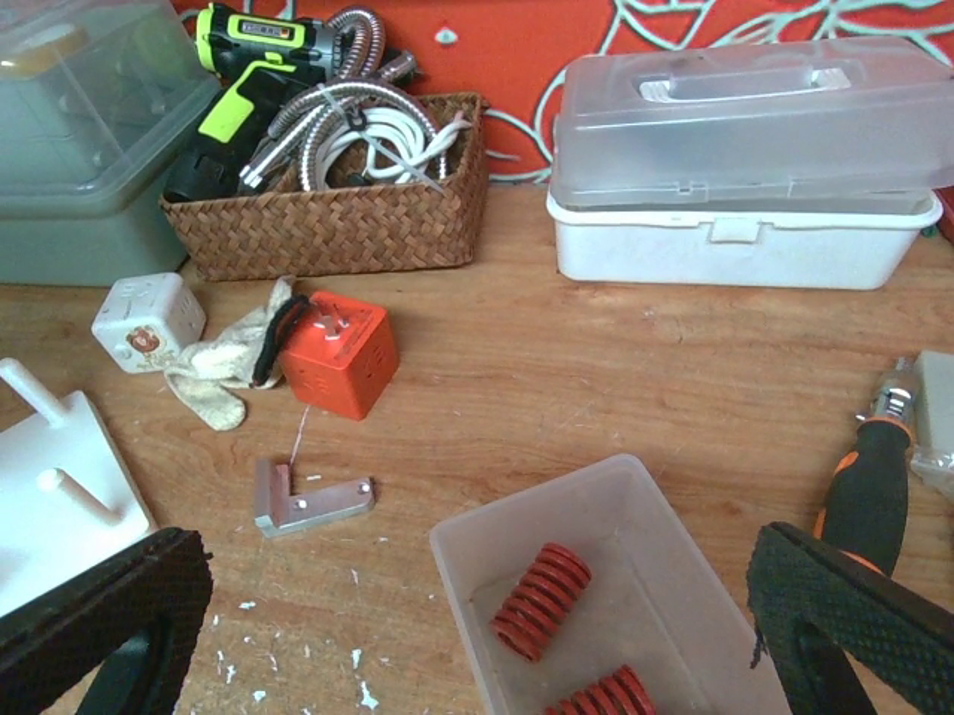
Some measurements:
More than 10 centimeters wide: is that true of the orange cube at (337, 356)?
No.
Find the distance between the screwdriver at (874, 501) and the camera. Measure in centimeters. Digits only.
29.3
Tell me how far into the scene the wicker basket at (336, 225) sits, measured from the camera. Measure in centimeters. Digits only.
47.1
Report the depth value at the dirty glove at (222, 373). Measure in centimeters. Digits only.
39.8
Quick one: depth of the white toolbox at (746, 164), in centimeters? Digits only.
38.5
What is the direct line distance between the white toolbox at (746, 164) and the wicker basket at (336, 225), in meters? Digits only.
0.308
